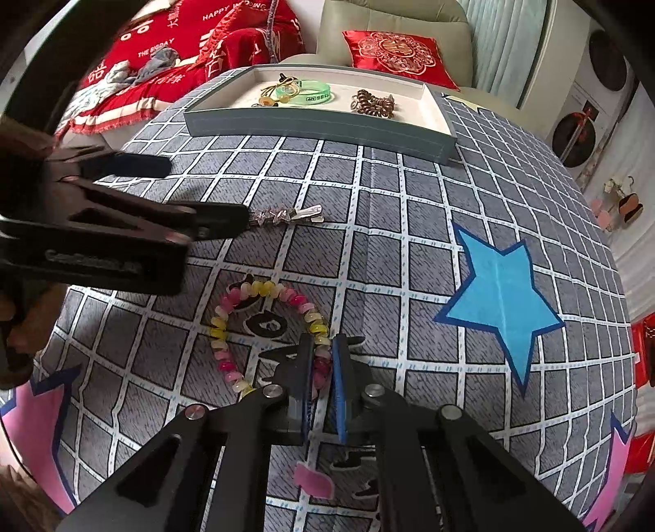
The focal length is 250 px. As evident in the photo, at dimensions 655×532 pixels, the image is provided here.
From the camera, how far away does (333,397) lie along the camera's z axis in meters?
0.116

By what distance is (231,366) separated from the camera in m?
0.120

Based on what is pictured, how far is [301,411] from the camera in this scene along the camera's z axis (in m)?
0.069

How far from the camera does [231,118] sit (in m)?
0.209

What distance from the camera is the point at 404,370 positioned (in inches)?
4.86

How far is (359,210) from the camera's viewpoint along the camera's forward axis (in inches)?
6.89

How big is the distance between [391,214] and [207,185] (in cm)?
15.3

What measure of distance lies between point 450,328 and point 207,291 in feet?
0.486

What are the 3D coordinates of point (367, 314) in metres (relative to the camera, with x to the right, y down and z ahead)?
(0.026, 0.020, 0.139)

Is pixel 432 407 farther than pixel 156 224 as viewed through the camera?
Yes

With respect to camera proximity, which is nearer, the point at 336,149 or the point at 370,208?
the point at 370,208

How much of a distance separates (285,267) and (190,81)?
1097 millimetres

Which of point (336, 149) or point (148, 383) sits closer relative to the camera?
point (148, 383)

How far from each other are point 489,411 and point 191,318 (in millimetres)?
186

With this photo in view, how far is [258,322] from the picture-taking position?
0.135m

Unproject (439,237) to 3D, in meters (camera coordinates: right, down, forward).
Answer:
(0.087, -0.031, 0.168)

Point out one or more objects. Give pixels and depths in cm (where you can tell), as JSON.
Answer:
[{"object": "beaded bracelet", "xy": [262, 327]}, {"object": "tray", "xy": [319, 122], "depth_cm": 20.5}]

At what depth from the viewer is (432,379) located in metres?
0.121
